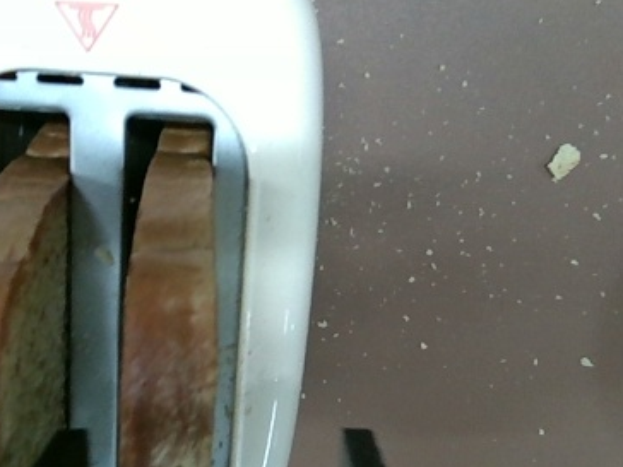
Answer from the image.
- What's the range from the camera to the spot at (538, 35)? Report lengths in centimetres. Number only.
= 34.3
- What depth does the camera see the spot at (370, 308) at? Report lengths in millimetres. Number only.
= 372
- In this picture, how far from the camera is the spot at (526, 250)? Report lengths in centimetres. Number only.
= 37.0
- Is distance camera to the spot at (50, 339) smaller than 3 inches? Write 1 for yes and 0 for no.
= 0
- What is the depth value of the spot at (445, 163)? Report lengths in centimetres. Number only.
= 35.5
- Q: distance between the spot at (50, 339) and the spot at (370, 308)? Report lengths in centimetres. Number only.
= 22.0
